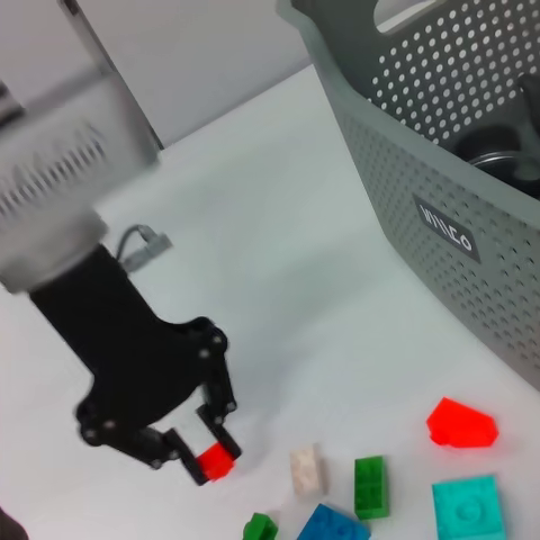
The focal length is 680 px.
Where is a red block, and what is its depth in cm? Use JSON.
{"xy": [218, 459], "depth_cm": 39.4}
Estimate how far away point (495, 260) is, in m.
0.32
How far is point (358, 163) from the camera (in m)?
0.45
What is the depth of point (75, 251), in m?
0.31
